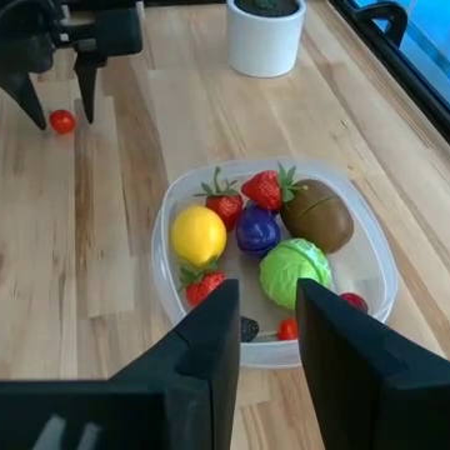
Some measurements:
gripper aperture needed for the yellow lemon? A rough figure will do.
=> I'd say 0.05 meters.
What's the distance to the yellow lemon from the camera position? A rough figure will do.
=> Depth: 0.31 meters.
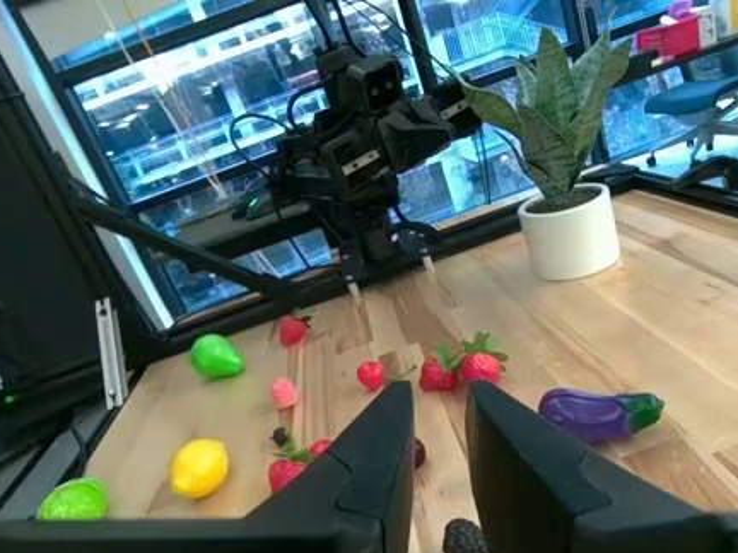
gripper aperture needed for the lemon at (202, 463)? A rough figure will do.
=> I'd say 0.04 meters.
What's the distance to the strawberry at (438, 369) from the camera position? A rough figure will do.
=> Depth: 0.46 meters.
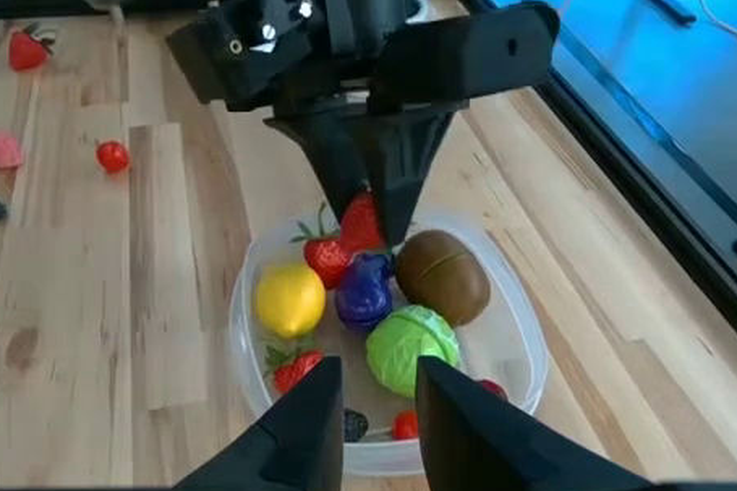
What's the distance to the green ball at (415, 334) from the camera position? A rough figure will do.
=> Depth: 0.29 meters.
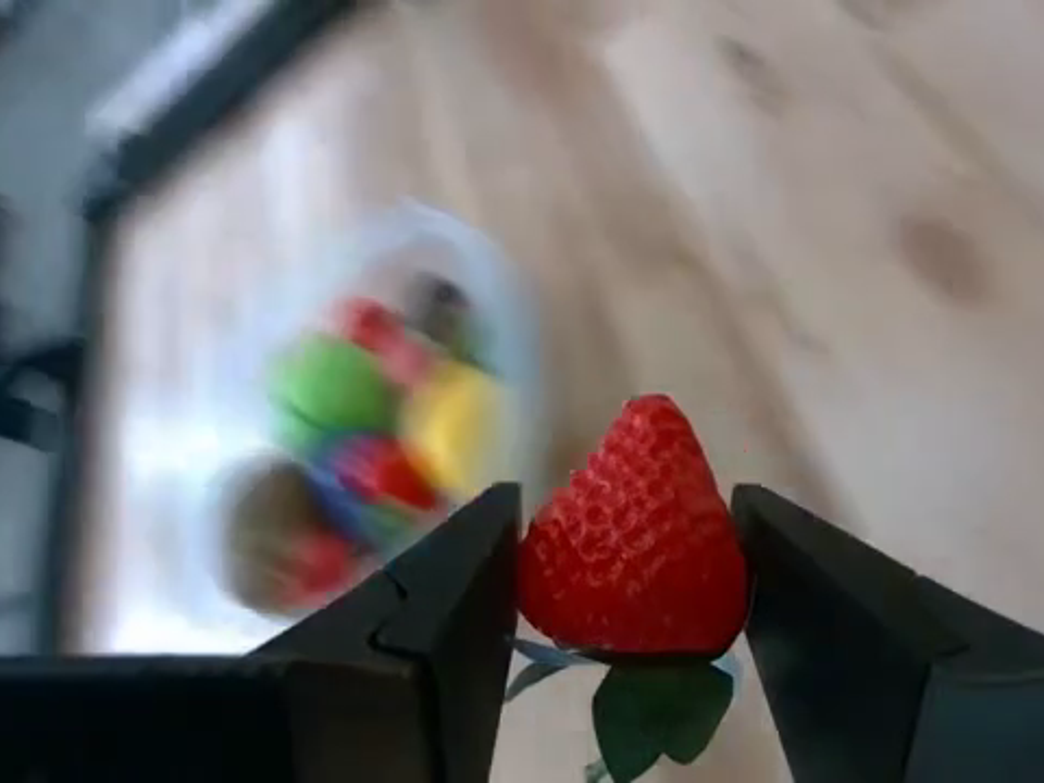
What's the distance to the red strawberry at (629, 557) from the camera position? A rough figure will do.
=> Depth: 0.09 meters.
